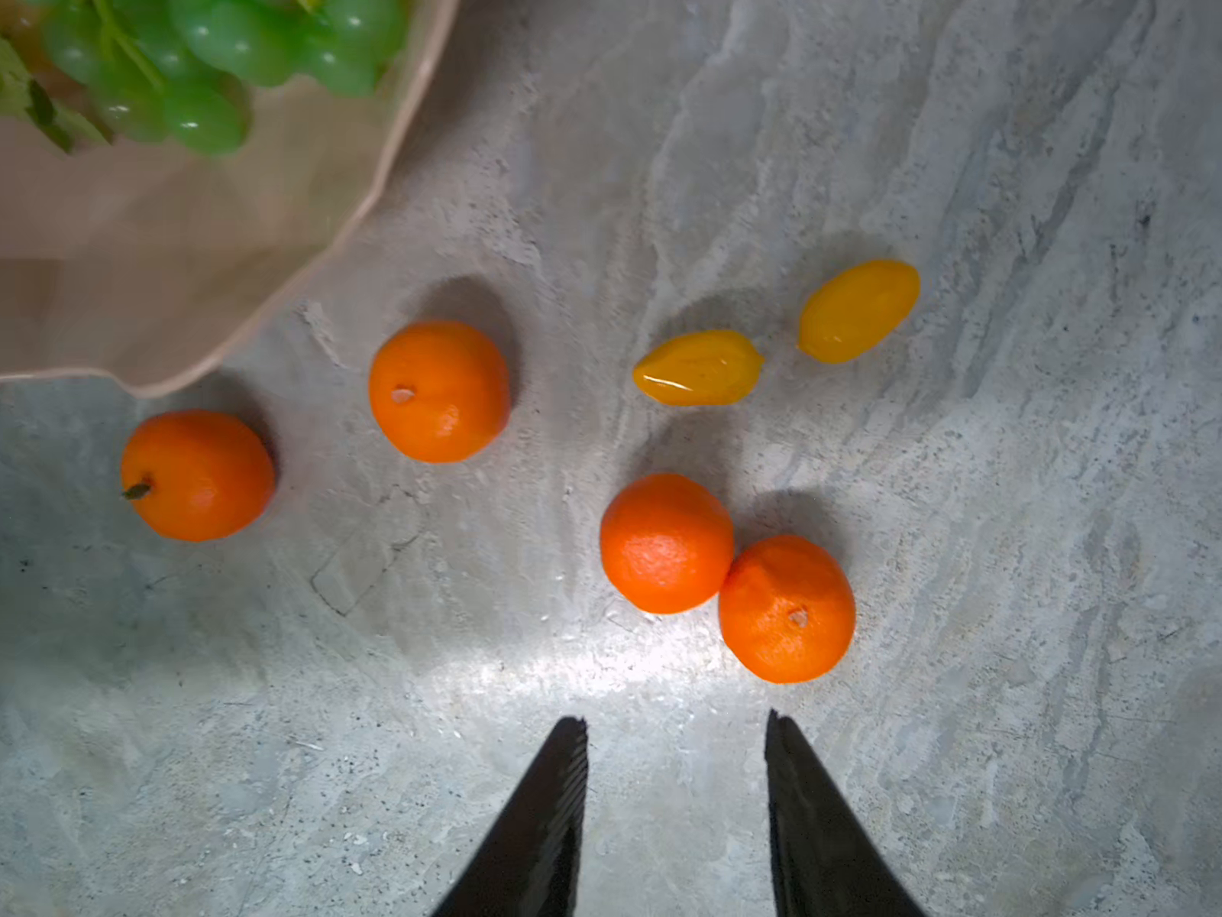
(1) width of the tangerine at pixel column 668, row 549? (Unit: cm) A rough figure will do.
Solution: 4
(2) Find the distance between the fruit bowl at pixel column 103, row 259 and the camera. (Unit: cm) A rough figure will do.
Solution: 16
